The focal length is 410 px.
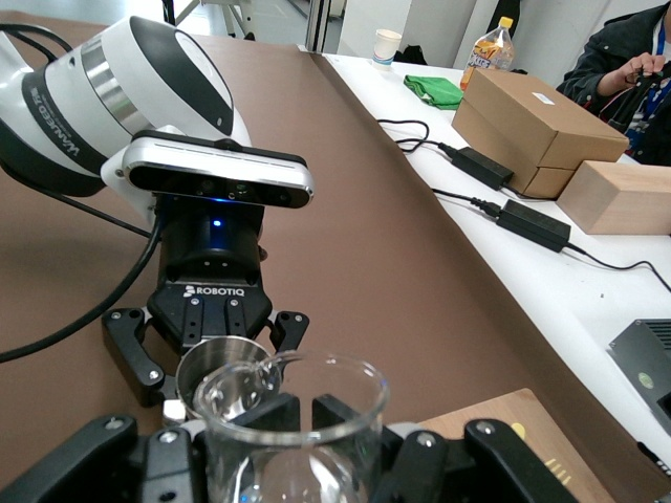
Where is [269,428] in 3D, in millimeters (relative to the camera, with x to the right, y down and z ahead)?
(-23, 58, 134)

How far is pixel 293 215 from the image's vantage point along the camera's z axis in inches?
21.75

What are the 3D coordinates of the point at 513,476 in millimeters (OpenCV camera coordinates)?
(42, 53, 96)

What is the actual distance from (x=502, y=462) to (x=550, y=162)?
70.8 centimetres

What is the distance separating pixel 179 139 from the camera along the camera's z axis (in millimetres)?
241

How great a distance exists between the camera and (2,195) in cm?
46.5

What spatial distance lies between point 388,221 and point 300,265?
16.8cm

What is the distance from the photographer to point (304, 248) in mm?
506

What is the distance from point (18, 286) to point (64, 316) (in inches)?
2.39

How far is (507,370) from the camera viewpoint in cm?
43.0

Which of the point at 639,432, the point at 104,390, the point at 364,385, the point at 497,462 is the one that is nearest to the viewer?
the point at 497,462

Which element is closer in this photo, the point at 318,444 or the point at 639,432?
the point at 318,444

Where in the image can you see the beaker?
(298, 403)

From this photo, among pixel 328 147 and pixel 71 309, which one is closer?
pixel 71 309

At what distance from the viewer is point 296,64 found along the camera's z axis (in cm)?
100.1

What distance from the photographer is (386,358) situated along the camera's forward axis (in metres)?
0.41

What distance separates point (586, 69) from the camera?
3.782 feet

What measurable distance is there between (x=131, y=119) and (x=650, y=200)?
2.550ft
